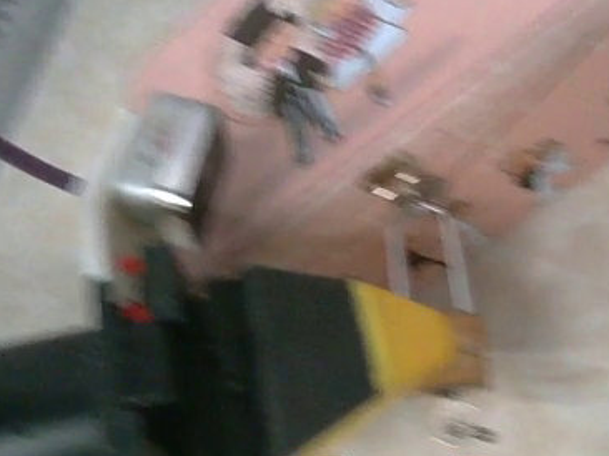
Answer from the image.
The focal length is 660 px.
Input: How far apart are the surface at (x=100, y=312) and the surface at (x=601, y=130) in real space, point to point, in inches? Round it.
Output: 8
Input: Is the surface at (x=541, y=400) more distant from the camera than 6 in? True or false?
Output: True.
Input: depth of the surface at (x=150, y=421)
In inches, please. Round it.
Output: 7
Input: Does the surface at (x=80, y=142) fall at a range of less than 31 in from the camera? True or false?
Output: True.
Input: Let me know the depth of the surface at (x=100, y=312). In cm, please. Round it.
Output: 18
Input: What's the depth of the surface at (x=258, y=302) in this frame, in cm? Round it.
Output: 19
